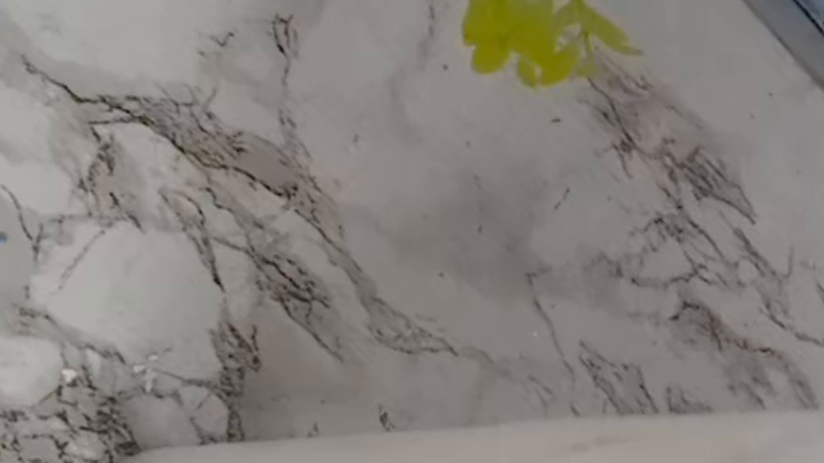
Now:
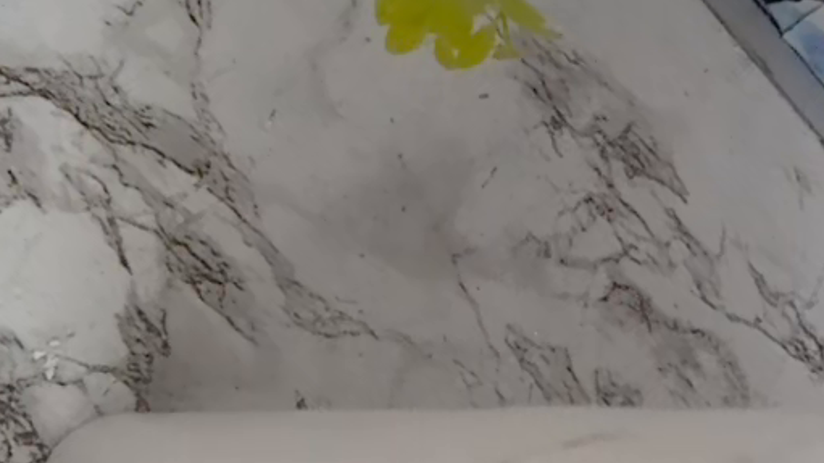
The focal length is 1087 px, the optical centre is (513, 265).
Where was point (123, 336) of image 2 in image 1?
[216, 351]
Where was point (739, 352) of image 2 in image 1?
[808, 371]
